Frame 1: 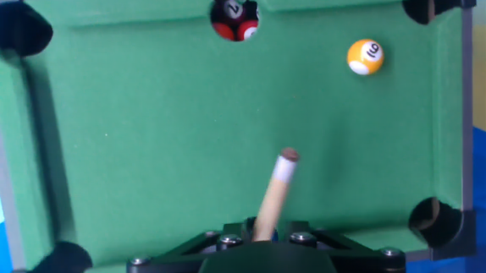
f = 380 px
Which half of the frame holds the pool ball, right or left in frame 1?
Right
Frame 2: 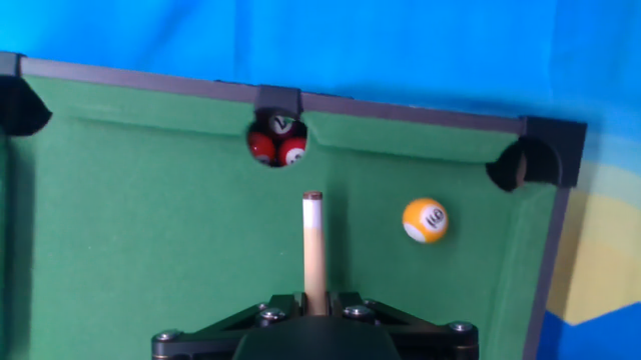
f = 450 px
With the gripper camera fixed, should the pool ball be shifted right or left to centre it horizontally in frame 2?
Left
